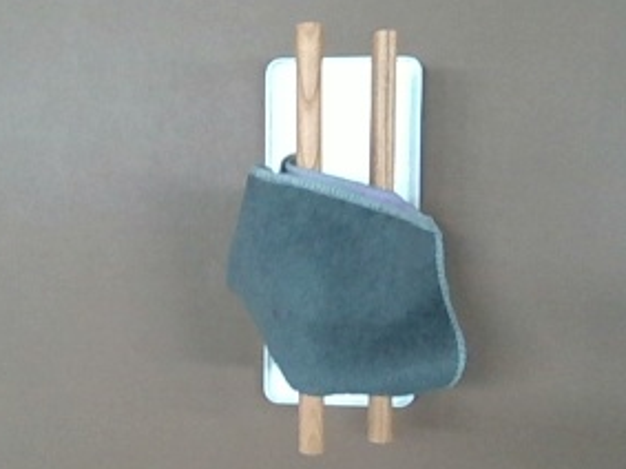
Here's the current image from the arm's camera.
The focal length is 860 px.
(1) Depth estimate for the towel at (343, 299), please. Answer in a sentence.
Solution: Along the camera's viewing axis, the towel at (343, 299) is 48.2 cm out.
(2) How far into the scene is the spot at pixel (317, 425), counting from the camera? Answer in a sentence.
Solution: In this image, the depth of the spot at pixel (317, 425) is roughly 49.0 cm.
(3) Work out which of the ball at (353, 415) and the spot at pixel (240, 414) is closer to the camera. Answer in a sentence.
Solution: I don't see a ball.
